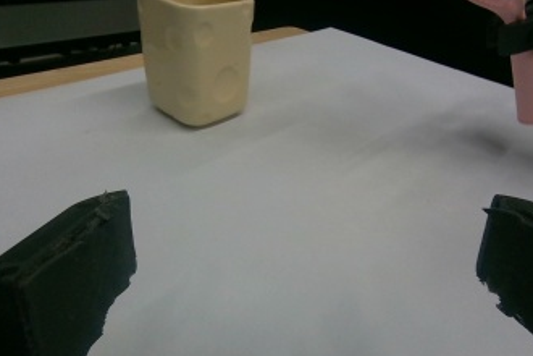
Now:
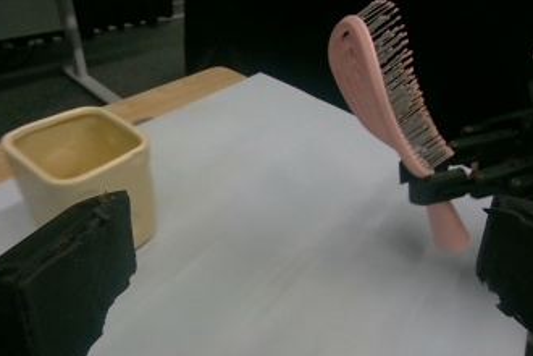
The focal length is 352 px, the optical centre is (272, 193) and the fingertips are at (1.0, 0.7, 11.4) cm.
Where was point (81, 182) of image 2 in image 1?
[202, 9]
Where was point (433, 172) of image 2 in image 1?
[525, 15]
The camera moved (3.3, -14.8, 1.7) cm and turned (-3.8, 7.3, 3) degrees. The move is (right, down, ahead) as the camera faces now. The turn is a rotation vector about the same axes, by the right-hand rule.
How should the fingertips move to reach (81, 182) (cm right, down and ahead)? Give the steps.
Match in image 1: (202, 9)
Lens distortion: small
Corrected for the turn = (202, 9) rotated by (3.8, -7.3, -3) degrees = (139, -24)
Parallax in y = -24 - 182 = -206 px
Pixels from centre = -24 - 193 = -217 px
Depth = (focal length * move down - pixels from centre * move ahead) / parallax = (352 * (-14.8) - (-217) * 1.7) / (-206) = (-5209.6 - (-368.9)) / (-206) = -4840.7 / (-206) = 23.5 cm
Right of the camera: about -12.9 cm
Down from the camera: about -0.7 cm
From the fingertips = (right, down, depth) - fingertips = (-12.9, -0.7, 23.5) - (1.0, 0.7, 11.4) = (-13.9, -1.4, 12.1) cm
Would closing now pinch that exact spot? no
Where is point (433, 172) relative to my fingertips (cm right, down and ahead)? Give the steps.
Match in image 1: (525, 15)
Lens distortion: small
Corrected for the turn = (525, 15) rotated by (3.8, -7.3, -3) degrees = (460, -12)
Parallax in y = -12 - 172 = -184 px
Pixels from centre = -12 - 193 = -205 px
Depth = (focal length * move down - pixels from centre * move ahead) / parallax = (352 * (-14.8) - (-205) * 1.7) / (-184) = (-5209.6 - (-348.5)) / (-184) = -4861.1 / (-184) = 26.4 cm
Right of the camera = (x - centre x) * depth / focal length = (433 - 272) * 26.4 / 352 = 12.1 cm
Down from the camera = (y - centre y) * depth / focal length = (172 - 193) * 26.4 / 352 = -1.6 cm
From the fingertips = (right, down, depth) - fingertips = (12.1, -1.6, 26.4) - (1.0, 0.7, 11.4) = (11.1, -2.3, 15.0) cm
Would closing now pinch that exact spot? no
